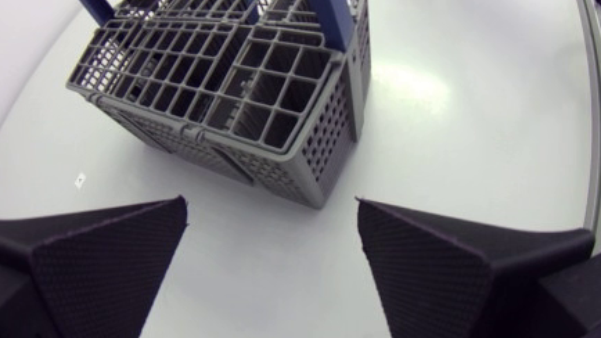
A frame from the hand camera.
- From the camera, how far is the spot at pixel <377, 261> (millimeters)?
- approximately 89 mm
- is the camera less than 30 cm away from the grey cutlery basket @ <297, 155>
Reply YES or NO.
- YES
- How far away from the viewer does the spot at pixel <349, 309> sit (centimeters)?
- approximately 21.9 cm
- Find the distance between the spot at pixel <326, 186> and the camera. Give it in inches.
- approximately 8.9 in
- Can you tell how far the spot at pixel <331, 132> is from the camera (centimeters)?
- approximately 19.2 cm
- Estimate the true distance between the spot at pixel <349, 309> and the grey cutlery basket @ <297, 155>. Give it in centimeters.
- approximately 13.9 cm
